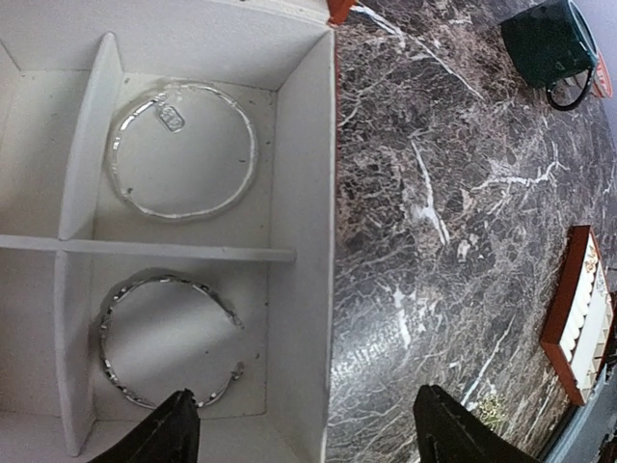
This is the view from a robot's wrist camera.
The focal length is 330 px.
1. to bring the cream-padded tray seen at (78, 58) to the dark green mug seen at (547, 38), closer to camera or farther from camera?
farther
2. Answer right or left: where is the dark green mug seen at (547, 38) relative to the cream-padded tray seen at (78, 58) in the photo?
right
